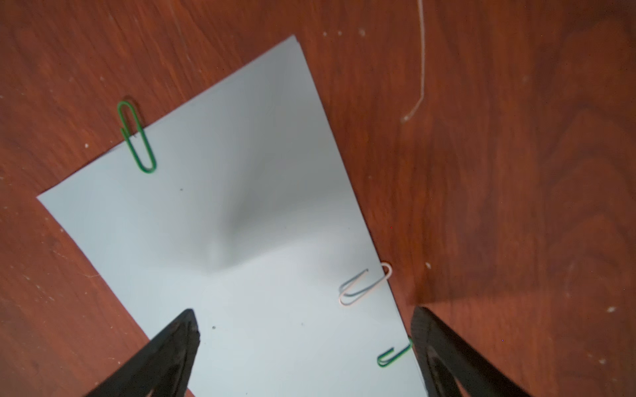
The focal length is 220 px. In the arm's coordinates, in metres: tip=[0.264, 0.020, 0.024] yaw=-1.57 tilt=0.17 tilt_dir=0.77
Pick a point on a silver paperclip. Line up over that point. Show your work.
Silver paperclip: pixel (364, 285)
Spot straight below the gripper: (312, 293)
Error right in the image ≈ 0.024 m
Error up in the image ≈ 0.007 m
Image right, in the arm's axes = (cos(yaw), sin(yaw)) = (cos(-1.57), sin(-1.57)) = (0.001, -1.000)
Image up, in the arm's axes = (-sin(yaw), cos(yaw)) = (1.000, 0.001)
Move = error right × image right + error up × image up = 0.024 × (0.001, -1.000) + 0.007 × (1.000, 0.001) = (0.007, -0.024) m
Goal = tip + move = (0.264, 0.020) + (0.007, -0.024) = (0.271, -0.004) m
Distance to move = √(0.007² + (-0.024)²) = 0.025 m
Lined up before moving (within 0.02 m)? 0.025 ≥ 0.02, so no
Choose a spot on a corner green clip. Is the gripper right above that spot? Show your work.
Corner green clip: pixel (137, 138)
Spot straight below the gripper: (312, 293)
Error right in the image ≈ -0.076 m
Error up in the image ≈ 0.068 m
Image right, in the arm's axes = (cos(yaw), sin(yaw)) = (cos(-1.57), sin(-1.57)) = (0.001, -1.000)
Image up, in the arm's axes = (-sin(yaw), cos(yaw)) = (1.000, 0.001)
Move = error right × image right + error up × image up = -0.076 × (0.001, -1.000) + 0.068 × (1.000, 0.001) = (0.068, 0.076) m
Goal = tip + move = (0.264, 0.020) + (0.068, 0.076) = (0.332, 0.096) m
Distance to move = √(0.068² + 0.076²) = 0.102 m
Lined up (within 0.02 m)? 0.102 ≥ 0.02, so no
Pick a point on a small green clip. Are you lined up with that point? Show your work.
Small green clip: pixel (394, 355)
Spot straight below the gripper: (312, 293)
Error right in the image ≈ 0.043 m
Error up in the image ≈ -0.033 m
Image right, in the arm's axes = (cos(yaw), sin(yaw)) = (cos(-1.57), sin(-1.57)) = (0.001, -1.000)
Image up, in the arm's axes = (-sin(yaw), cos(yaw)) = (1.000, 0.001)
Move = error right × image right + error up × image up = 0.043 × (0.001, -1.000) + (-0.033) × (1.000, 0.001) = (-0.033, -0.043) m
Goal = tip + move = (0.264, 0.020) + (-0.033, -0.043) = (0.231, -0.023) m
Distance to move = √((-0.033)² + (-0.043)²) = 0.054 m
Lined up (within 0.02 m)? 0.054 ≥ 0.02, so no
